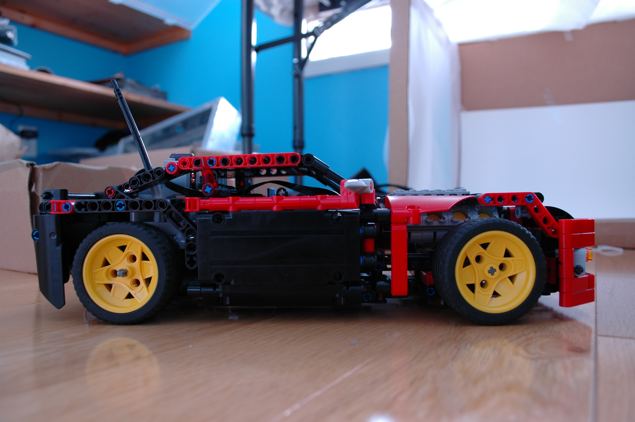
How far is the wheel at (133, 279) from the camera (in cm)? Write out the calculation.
Opposite edges: (72, 272), (180, 272)
Actual size ≈ 6.2 cm
Size in the image = 180 - 72 = 108 px
Focal length ≈ 480 px
Depth = focal length × actual size / size in the image = 480 × 6.2 / 108 = 27.6 cm
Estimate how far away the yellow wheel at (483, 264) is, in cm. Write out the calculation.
Opposite edges: (433, 270), (546, 270)
Actual size ≈ 6.2 cm
Size in the image = 546 - 433 = 113 px
Depth = focal length × actual size / size in the image = 480 × 6.2 / 113 = 26.3 cm
